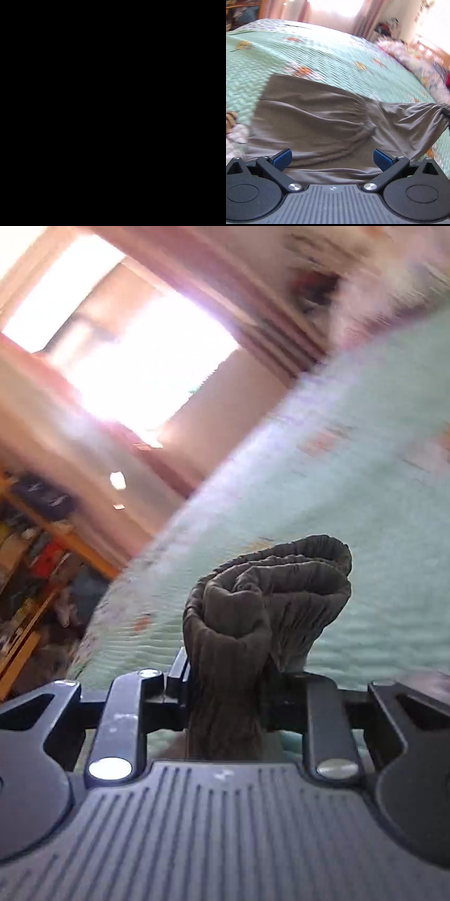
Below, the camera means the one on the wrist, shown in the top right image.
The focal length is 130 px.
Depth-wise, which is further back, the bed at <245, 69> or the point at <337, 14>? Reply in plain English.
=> Depth comparison of the bed at <245, 69> and the point at <337, 14>: the farther is the point at <337, 14>.
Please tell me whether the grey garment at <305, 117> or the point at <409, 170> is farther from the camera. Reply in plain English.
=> Between the grey garment at <305, 117> and the point at <409, 170>, the one lying at greater depth is the grey garment at <305, 117>.
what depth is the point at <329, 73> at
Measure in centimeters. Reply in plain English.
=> The point at <329, 73> sits 44.4 centimeters from the camera.
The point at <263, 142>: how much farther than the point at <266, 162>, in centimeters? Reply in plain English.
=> Along the viewing axis, the point at <263, 142> lies beyond the point at <266, 162> by 10.7 centimeters.
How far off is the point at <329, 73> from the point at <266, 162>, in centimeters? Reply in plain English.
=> Taking depth into account, the point at <266, 162> and the point at <329, 73> are 40.4 centimeters apart.
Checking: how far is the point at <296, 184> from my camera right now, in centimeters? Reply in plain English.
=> The z-distance from the camera to the point at <296, 184> is 6.2 centimeters.
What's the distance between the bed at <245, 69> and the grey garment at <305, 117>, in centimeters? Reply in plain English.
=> The actual distance between the bed at <245, 69> and the grey garment at <305, 117> is close to 28.2 centimeters.
